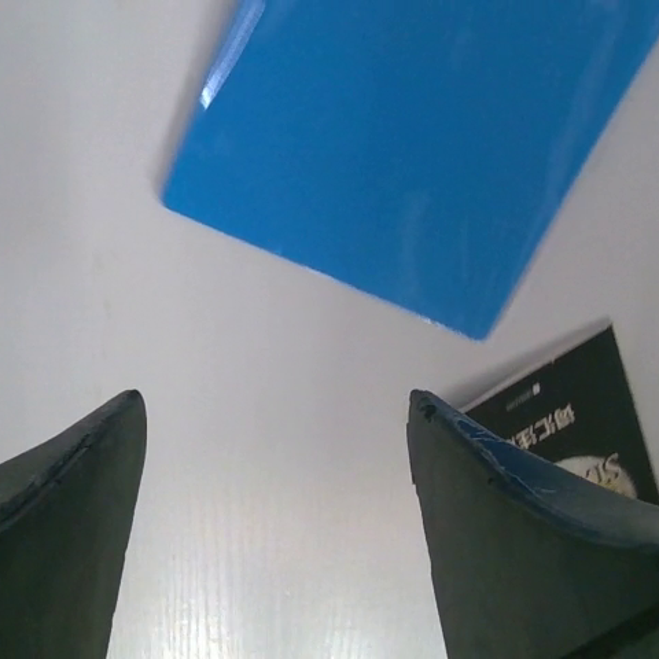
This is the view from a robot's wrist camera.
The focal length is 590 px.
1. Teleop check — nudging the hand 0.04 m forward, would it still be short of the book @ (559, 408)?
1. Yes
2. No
1
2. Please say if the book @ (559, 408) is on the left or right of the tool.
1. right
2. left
1
